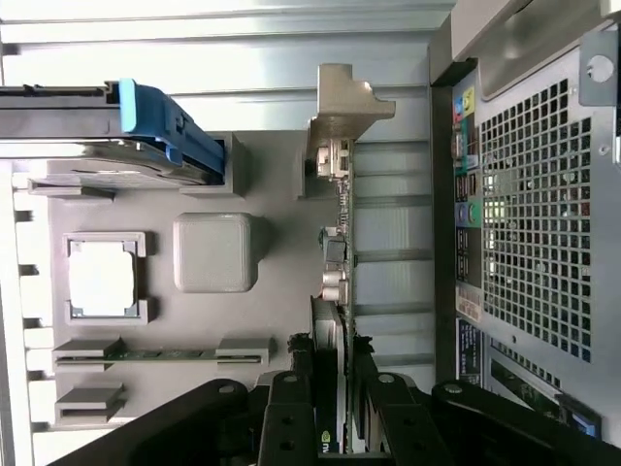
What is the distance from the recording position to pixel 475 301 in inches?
9.30

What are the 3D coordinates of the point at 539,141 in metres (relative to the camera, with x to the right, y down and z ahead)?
(0.101, -0.042, 0.167)

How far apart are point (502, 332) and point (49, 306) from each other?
30.9cm

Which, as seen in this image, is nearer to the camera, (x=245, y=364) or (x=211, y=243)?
(x=211, y=243)

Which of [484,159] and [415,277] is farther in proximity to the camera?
[415,277]

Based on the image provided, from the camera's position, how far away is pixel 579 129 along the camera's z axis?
0.467 ft

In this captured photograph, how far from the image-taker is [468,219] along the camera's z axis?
0.243 metres

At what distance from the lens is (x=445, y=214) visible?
26.3 centimetres

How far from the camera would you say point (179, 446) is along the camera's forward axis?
0.277 ft

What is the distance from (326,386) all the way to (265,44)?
23.9 centimetres

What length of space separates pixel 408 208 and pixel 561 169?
0.127m

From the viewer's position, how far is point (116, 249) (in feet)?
0.850

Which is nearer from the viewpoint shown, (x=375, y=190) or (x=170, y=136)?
(x=170, y=136)

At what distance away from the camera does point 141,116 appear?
115 millimetres

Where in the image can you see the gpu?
[336,262]

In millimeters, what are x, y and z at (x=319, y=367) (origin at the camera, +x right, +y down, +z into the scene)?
(4, 46, 135)

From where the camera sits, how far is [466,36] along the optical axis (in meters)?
0.205

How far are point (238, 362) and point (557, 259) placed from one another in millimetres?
195
